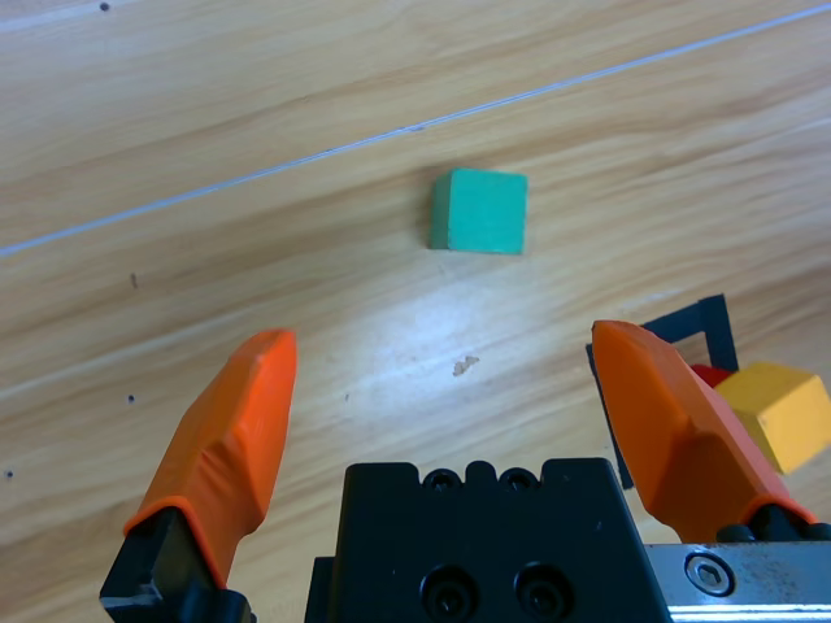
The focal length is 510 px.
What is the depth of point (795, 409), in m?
0.26
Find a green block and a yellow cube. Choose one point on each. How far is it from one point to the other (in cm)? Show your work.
Green block: at (481, 207), depth ≈ 25.4 cm
Yellow cube: at (781, 403), depth ≈ 25.3 cm
Gap in the image plane ≈ 18.0 cm
Depth gap = 25.4 - 25.3 = 0.1 cm
Straight-line distance = √(gap in the image plane² + depth gap²) = √(18.0² + 0.1²) = 18.0 cm
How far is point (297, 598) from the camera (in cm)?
30.0
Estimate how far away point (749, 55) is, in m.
0.32
